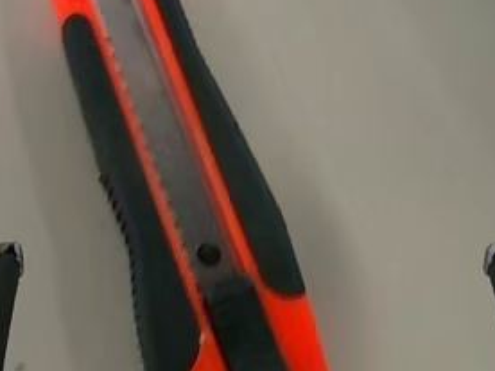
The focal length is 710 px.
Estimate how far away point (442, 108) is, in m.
0.181
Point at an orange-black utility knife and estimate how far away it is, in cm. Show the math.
Pixel: (226, 327)
Edges: (121, 224), (267, 188)
Apparent span = √((267 − 121)² + (224 − 188)²) = 150 px
True span ≈ 3.4 cm
Depth = focal length × true span / apparent span = 710 × 3.4 / 150 = 16.1 cm
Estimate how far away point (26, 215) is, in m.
0.162
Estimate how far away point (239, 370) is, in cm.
14.5
